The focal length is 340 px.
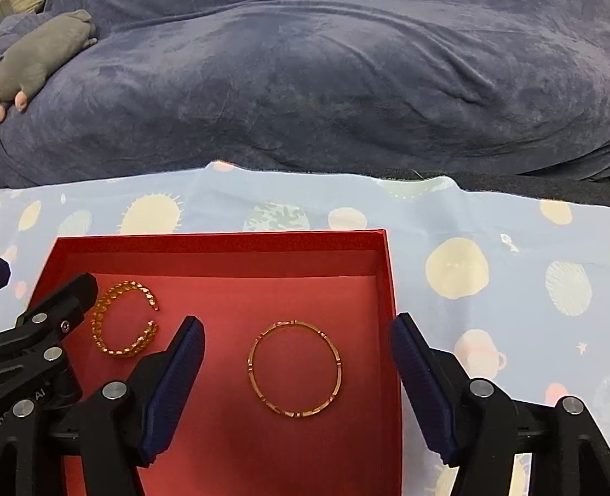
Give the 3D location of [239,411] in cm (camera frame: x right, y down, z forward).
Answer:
(-3.8, 9.7, 18.2)

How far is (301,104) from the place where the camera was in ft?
2.092

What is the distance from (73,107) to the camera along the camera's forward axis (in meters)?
0.654

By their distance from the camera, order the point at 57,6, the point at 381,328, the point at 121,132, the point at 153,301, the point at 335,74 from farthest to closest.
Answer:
the point at 57,6, the point at 121,132, the point at 335,74, the point at 153,301, the point at 381,328

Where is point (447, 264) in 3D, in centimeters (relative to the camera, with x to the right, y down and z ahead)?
(9.8, 1.2, 21.9)

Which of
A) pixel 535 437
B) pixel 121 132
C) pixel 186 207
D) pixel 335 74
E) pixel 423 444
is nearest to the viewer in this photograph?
pixel 535 437

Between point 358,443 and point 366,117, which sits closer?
point 358,443

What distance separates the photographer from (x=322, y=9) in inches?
25.92

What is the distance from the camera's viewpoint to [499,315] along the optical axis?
0.194 metres

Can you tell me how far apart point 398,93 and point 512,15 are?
481 millimetres

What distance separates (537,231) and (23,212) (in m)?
0.550

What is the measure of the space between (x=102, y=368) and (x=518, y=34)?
3.076ft

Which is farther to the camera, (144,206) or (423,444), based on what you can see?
(144,206)

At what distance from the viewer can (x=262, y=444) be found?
169 millimetres

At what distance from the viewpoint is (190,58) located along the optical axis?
623mm

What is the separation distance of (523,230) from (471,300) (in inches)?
3.49

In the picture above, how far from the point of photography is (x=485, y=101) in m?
0.584

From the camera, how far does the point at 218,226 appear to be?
0.875 ft

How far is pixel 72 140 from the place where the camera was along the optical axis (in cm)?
69.5

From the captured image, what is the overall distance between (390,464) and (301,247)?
0.432 ft

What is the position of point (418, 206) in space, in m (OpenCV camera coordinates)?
(0.089, -0.032, 0.256)

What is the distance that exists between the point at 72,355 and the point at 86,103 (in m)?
0.715

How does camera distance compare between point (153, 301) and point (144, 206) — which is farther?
point (144, 206)
